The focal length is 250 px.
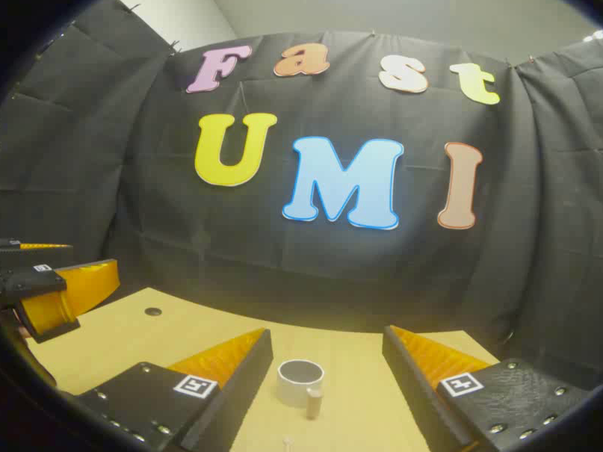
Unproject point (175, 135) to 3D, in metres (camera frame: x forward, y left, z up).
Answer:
(0.839, 0.538, 0.416)

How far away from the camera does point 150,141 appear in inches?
32.19

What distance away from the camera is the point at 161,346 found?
0.424 metres

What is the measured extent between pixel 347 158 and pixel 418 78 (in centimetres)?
52.4

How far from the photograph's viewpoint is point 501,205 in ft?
1.932

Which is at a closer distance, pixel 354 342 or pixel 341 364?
pixel 341 364

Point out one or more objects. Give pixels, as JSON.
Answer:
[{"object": "cup", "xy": [300, 380]}]

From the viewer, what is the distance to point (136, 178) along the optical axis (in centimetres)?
80.6

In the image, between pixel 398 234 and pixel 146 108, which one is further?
pixel 146 108

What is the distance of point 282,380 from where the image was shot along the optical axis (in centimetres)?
32.3

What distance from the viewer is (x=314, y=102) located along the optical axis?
75.6 centimetres

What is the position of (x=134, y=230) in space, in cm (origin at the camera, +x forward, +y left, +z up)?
(80.4, 68.3, -2.6)

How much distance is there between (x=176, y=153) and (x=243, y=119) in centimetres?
31.1

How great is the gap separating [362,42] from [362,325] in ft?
4.277

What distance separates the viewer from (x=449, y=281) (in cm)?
63.8

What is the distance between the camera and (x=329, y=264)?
27.94 inches

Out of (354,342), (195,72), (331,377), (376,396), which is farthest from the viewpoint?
(195,72)

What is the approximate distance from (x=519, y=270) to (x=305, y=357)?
2.534 ft
